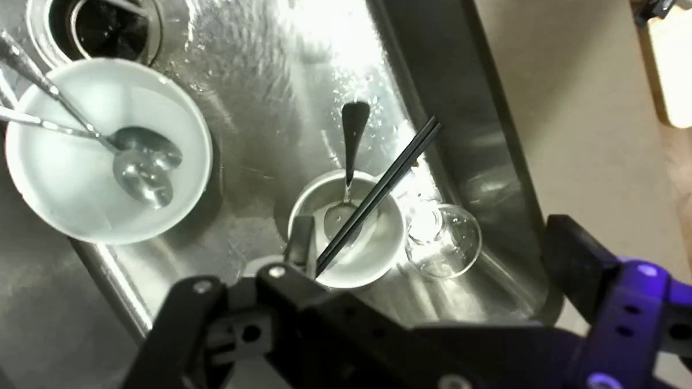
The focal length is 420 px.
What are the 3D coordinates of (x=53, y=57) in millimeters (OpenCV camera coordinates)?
(-284, -134, 415)

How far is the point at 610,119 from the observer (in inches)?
10.85

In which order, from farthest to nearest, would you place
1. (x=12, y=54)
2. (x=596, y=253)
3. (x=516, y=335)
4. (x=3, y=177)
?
(x=3, y=177)
(x=12, y=54)
(x=596, y=253)
(x=516, y=335)

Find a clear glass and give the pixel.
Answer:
[445, 243]

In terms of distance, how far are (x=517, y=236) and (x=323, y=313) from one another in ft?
0.946

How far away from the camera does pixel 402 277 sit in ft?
1.571

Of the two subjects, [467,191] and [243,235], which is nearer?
[467,191]

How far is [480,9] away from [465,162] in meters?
0.170

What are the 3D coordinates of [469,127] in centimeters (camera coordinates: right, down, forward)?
(10.3, -5.6, 35.0)

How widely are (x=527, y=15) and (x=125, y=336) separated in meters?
0.470

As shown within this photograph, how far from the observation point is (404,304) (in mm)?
480

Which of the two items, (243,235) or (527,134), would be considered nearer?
(527,134)

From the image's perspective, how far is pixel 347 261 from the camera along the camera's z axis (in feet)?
1.429

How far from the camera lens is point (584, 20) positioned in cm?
26.0

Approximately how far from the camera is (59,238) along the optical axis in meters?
0.420

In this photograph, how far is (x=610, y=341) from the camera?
8.0 cm

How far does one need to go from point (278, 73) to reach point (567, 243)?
355 mm

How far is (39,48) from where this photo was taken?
1.348 feet
